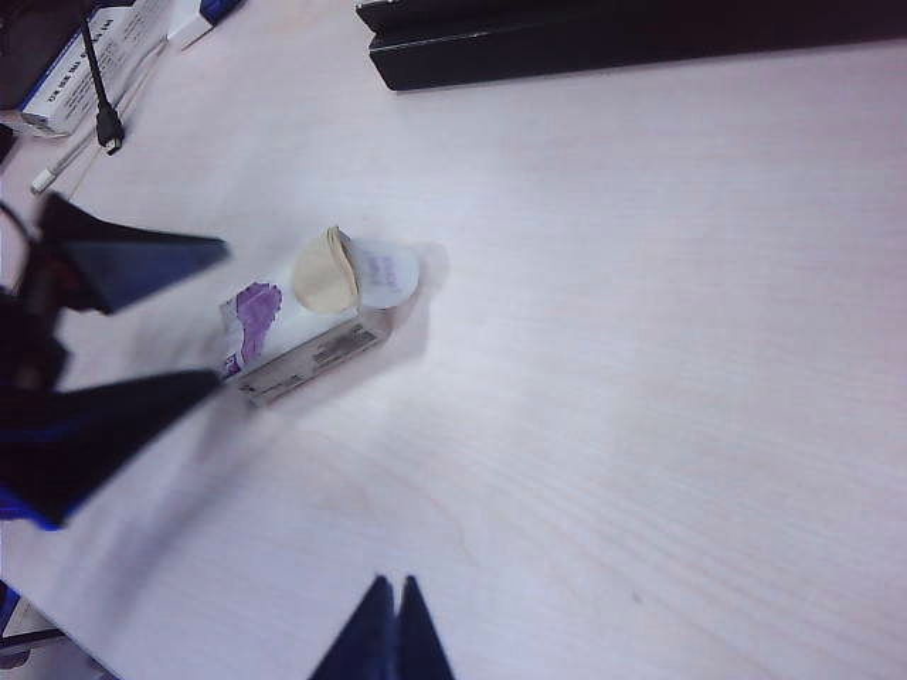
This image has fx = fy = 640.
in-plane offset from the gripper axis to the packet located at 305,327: 0.063 metres to the left and 0.061 metres down
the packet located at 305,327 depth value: 0.281 metres
